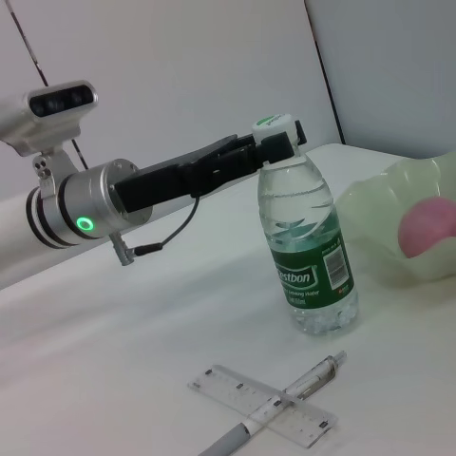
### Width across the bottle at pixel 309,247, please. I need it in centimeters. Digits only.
5.8

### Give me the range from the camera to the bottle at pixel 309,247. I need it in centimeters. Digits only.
43.6

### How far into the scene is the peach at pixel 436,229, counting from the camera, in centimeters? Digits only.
49.2

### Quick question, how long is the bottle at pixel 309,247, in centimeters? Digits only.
17.7

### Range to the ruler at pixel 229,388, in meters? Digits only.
0.449

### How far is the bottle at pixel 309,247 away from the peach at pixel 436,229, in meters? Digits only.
0.123

